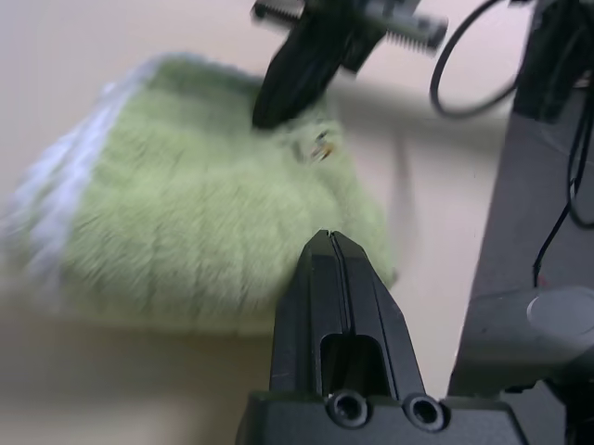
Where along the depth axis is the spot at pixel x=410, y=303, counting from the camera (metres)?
0.177 m
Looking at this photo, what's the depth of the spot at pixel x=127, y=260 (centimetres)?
11.4 cm
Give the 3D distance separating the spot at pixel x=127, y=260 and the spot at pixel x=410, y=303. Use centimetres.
12.8 cm
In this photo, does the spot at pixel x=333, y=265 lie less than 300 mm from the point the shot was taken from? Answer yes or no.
Yes
